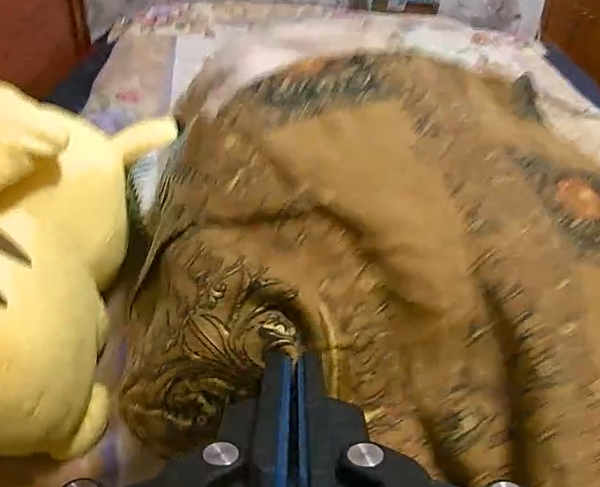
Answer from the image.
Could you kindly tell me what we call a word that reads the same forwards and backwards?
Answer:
A palindrome
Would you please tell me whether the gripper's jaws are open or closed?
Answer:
Nearly or fully closed.
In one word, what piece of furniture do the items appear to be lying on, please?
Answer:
Bed
Give me the direct distance from the spot at <412, 346> to the spot near <490, 291>. (in centimeters) Leave out the unit.
Answer:
3.9
Work out how far the spot near <490, 291> is from the camera's viewpoint. (in centimeters) Leave out the unit.
Answer:
15.9
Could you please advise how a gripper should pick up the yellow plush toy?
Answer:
Grasp it gently around a soft, thick part of its body and lift it slowly.
